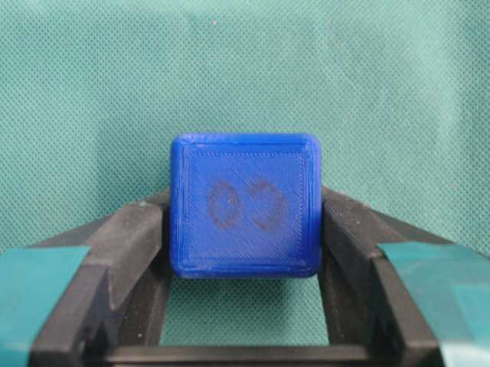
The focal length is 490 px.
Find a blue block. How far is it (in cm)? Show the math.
Pixel: (246, 206)
Edges: (171, 206), (320, 206)
Size in the image = 320 - 171 = 149 px
Real size ≈ 4.0 cm
Distance from the camera = focal length * real size / size in the image = 490 * 4.0 / 149 = 13.2 cm
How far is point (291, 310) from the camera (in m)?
0.166
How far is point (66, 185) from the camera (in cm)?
16.6
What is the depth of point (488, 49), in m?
0.168
